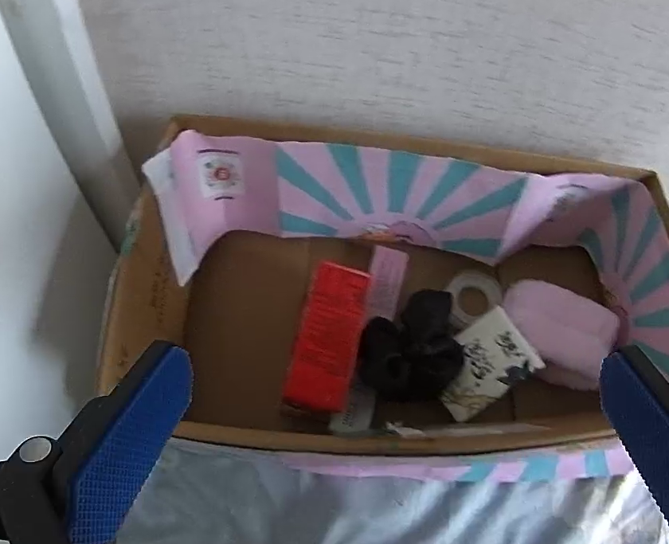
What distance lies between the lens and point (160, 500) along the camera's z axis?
10.35 inches

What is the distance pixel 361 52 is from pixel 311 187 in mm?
94

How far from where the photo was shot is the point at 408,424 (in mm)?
273

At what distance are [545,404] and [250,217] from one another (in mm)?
228

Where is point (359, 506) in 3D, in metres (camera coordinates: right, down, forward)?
(0.011, 0.139, 0.265)

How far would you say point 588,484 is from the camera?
0.264m

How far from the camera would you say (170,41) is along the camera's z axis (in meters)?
0.228

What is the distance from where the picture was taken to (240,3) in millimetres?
208

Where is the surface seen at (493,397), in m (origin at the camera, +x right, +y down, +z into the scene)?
(0.090, 0.074, 0.267)

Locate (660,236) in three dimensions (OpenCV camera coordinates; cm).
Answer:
(20.5, -1.9, 25.9)

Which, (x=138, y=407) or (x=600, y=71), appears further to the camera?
(x=600, y=71)

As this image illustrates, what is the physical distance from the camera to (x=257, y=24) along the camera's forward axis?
21.8 cm

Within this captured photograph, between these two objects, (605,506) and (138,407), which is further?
(605,506)

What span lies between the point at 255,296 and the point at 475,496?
0.613 ft

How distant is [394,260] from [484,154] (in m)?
0.095

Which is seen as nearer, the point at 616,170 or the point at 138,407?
the point at 138,407

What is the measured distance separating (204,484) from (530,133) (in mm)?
287

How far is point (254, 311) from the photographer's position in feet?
1.025

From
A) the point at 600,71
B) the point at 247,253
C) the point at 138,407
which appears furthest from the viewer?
the point at 247,253

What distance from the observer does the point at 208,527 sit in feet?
0.844

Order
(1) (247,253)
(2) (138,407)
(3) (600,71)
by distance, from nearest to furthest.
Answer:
(2) (138,407) < (3) (600,71) < (1) (247,253)

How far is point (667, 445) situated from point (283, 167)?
9.95 inches

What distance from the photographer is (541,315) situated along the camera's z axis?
0.283 m
